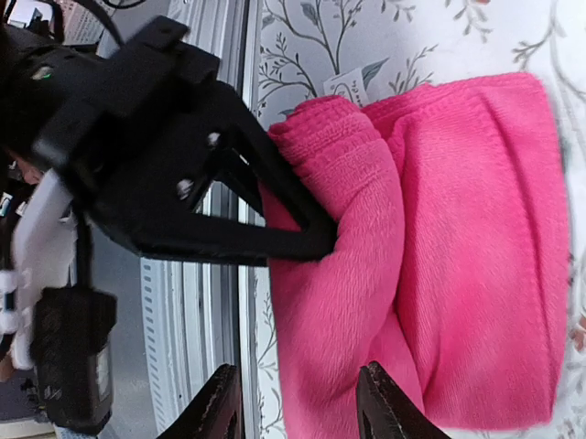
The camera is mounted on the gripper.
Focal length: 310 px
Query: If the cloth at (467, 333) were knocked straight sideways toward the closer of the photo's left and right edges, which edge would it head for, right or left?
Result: right
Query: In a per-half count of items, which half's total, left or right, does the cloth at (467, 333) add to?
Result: right
